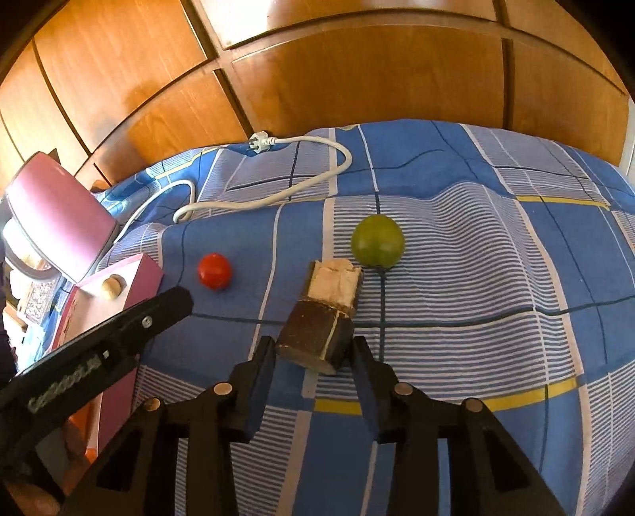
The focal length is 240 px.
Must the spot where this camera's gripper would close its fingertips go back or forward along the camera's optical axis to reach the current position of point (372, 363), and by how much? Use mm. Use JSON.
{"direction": "back", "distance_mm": 34}

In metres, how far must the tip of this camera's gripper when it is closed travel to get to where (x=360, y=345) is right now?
0.030

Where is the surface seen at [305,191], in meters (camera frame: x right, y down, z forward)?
(-0.006, -0.077, 0.210)

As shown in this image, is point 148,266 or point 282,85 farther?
point 282,85

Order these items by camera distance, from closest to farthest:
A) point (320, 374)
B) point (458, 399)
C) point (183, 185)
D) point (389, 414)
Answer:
point (389, 414)
point (458, 399)
point (320, 374)
point (183, 185)

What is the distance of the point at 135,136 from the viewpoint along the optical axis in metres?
0.301

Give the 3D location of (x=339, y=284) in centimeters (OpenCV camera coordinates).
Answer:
(1.4, 0.4, 12.6)

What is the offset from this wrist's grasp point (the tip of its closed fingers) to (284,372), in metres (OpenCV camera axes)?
(-0.017, 0.017, 0.000)

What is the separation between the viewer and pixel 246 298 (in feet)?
0.543

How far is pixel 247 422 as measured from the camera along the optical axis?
0.213ft

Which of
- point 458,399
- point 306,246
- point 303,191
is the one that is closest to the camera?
point 458,399

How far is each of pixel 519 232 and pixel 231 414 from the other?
204mm

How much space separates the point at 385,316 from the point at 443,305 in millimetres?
34

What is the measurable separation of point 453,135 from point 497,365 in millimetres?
240

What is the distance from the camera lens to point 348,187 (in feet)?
0.666

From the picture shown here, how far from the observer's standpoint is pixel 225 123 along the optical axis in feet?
0.975

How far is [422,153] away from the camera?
0.631 feet

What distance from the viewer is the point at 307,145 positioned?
257 mm

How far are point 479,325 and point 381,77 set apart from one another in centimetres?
29.8

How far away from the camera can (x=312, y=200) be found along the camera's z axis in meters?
0.192

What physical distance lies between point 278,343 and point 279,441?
55 mm

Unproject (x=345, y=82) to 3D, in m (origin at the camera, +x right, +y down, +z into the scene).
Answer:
(0.042, -0.247, 0.235)

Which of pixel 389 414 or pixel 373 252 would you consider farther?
pixel 373 252

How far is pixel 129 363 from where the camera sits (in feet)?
0.198

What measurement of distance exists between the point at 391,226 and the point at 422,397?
0.097 m

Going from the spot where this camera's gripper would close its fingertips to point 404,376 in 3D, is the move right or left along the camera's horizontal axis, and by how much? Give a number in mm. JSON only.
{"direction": "right", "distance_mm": 46}

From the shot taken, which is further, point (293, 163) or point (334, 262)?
point (293, 163)
